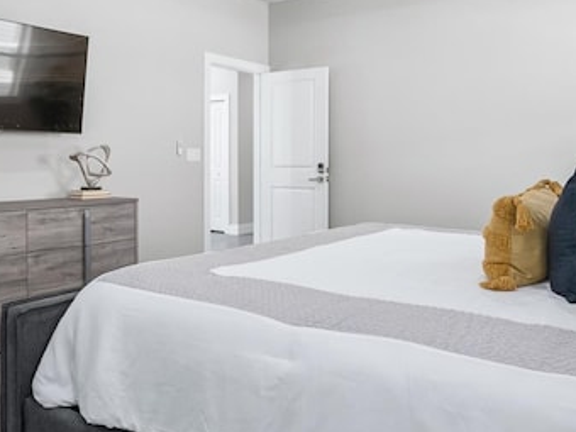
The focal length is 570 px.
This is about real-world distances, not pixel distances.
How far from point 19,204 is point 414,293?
110 inches

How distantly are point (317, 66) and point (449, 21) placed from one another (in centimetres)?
138

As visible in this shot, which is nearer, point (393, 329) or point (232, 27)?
point (393, 329)

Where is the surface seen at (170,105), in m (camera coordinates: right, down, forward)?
(-1.02, -0.96, 4.91)

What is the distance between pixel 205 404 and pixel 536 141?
3926mm

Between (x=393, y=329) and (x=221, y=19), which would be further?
(x=221, y=19)

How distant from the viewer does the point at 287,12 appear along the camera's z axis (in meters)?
5.77

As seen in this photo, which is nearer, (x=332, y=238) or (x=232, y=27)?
(x=332, y=238)

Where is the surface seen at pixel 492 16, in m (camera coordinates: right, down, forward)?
(1.70, -1.66, 4.59)

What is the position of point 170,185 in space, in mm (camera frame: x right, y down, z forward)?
(-1015, -272, 4971)

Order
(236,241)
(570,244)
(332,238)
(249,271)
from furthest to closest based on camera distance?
(236,241), (332,238), (249,271), (570,244)

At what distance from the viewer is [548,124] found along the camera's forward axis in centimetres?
441

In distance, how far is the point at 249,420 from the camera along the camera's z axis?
4.17 feet

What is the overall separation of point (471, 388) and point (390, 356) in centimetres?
17

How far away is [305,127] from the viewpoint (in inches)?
221

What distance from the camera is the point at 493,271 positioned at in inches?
65.2

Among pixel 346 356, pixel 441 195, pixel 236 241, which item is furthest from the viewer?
pixel 236 241

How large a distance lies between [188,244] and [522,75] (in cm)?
319

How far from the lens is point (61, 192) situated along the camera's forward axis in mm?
4167

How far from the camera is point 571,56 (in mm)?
4274

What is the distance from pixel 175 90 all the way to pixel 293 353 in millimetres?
4081

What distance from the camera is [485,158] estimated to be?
4707 mm

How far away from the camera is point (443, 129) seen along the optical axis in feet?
16.1
